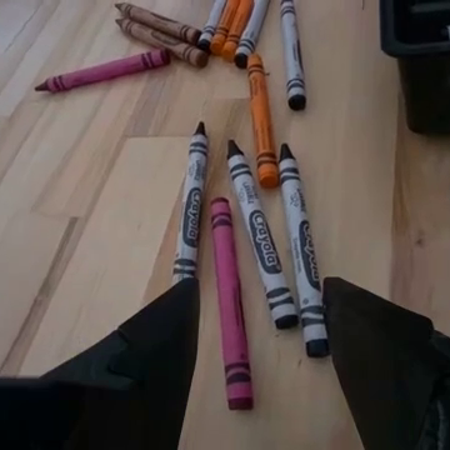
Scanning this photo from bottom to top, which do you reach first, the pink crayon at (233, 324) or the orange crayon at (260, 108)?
the pink crayon

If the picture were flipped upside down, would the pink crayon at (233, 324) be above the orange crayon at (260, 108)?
yes

